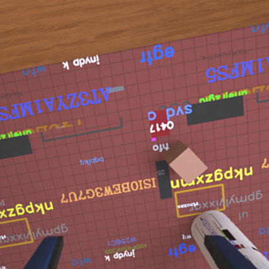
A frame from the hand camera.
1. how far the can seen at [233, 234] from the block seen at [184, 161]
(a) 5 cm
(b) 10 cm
(b)
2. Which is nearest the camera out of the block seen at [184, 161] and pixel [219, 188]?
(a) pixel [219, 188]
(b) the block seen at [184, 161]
(b)
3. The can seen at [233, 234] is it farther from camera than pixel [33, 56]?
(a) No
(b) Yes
(a)
